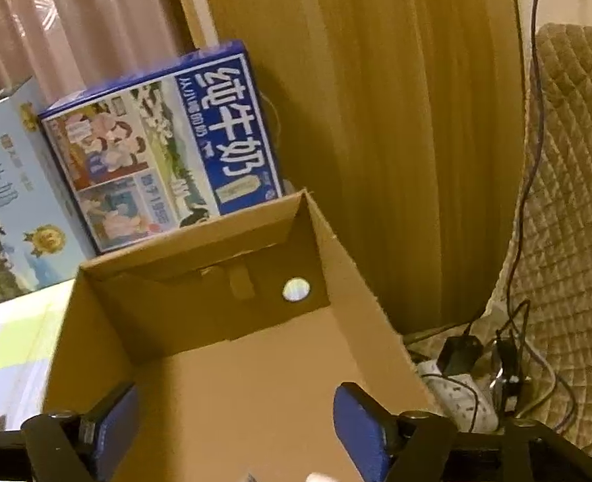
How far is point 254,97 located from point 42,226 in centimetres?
31.8

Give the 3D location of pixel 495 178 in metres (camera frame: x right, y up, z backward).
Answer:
(0.369, 0.117, -0.857)

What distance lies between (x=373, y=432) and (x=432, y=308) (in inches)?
35.86

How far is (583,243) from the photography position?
24.77 inches

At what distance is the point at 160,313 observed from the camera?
438 mm

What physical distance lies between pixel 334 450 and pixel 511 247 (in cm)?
57.9

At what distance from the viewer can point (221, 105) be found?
1.917 ft

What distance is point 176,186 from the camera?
0.631 m

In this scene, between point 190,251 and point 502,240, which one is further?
point 502,240

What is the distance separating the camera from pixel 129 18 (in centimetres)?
130.2

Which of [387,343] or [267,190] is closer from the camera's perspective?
[387,343]

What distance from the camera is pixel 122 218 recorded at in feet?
2.106

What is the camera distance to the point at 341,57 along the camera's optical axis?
2.254ft

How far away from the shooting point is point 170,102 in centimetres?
57.2

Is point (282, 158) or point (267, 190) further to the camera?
point (282, 158)

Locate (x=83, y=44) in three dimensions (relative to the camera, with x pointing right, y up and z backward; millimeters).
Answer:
(-604, 587, -1270)

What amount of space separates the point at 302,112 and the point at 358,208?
19.2 cm
